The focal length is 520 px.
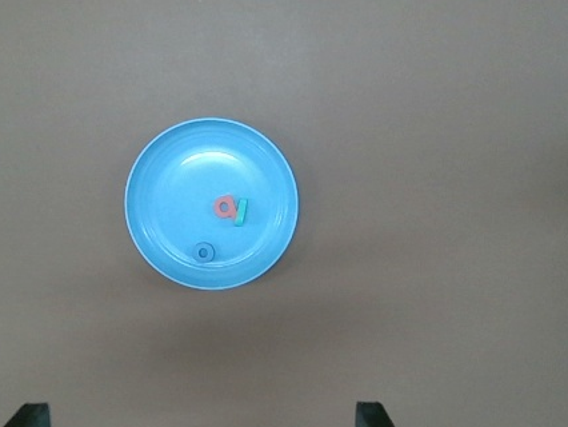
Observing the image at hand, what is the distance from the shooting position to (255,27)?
58.4cm

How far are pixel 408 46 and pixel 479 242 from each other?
247 millimetres

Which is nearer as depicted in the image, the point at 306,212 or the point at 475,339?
the point at 306,212

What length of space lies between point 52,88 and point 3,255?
0.209 m

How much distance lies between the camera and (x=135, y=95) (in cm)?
58.2

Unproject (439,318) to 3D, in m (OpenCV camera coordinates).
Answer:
(0.190, 0.129, 0.654)

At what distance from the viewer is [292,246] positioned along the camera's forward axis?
62.4cm

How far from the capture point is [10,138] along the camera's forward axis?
0.575 metres

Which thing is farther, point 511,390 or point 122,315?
point 511,390

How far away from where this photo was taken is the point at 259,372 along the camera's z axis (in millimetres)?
643

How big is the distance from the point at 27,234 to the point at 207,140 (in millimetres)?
244

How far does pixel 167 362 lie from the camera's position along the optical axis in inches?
24.85

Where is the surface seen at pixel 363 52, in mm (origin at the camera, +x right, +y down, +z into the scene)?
(89, -183, 599)

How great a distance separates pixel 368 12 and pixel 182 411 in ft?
1.737

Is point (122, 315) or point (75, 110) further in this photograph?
point (122, 315)

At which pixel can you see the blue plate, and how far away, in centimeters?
[168, 192], 59.5 centimeters

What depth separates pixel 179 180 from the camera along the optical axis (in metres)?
0.595

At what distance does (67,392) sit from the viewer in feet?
2.051
